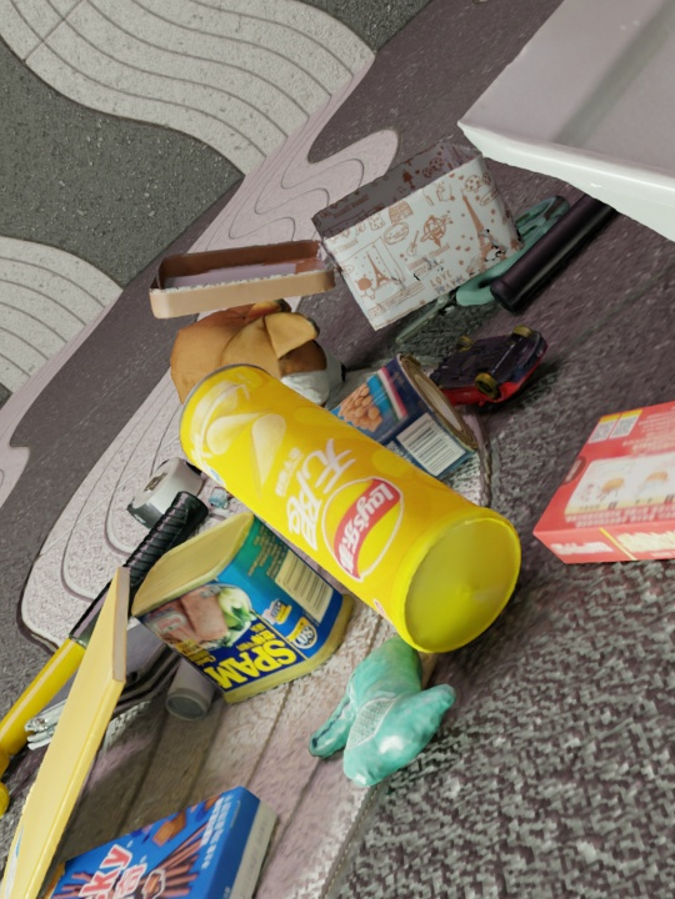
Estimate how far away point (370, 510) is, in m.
0.550
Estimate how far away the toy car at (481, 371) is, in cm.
71.5
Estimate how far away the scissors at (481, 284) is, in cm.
89.7
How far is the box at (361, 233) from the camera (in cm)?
88.0
